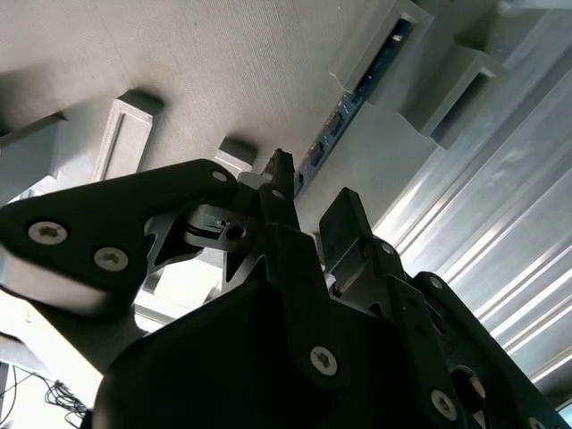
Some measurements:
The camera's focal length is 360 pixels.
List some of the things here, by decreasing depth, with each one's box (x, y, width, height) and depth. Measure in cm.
- small gray block: [214, 138, 43, 39], 16.0 cm
- small gray block: [93, 91, 71, 90], 15.0 cm
- blue circuit board: [295, 19, 118, 177], 14.0 cm
- small gray block: [400, 45, 105, 103], 13.2 cm
- small gray block: [330, 0, 103, 92], 12.4 cm

